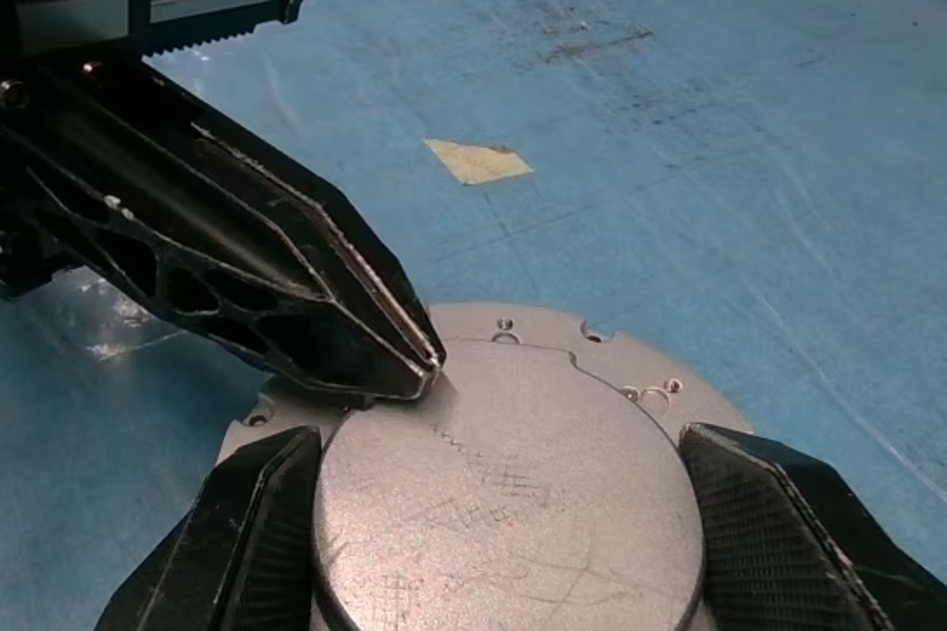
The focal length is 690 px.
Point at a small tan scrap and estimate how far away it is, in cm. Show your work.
Location: (476, 162)
Endpoints: (439, 160), (533, 171)
Apparent size = sqrt((533 - 439)^2 + (171 - 160)^2) = 95 px
True size: about 3.1 cm
Distance from the camera = focal length * true size / apparent size = 690 * 3.1 / 95 = 22.5 cm
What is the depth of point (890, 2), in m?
0.34
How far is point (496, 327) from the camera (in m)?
0.12
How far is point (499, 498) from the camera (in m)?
0.09
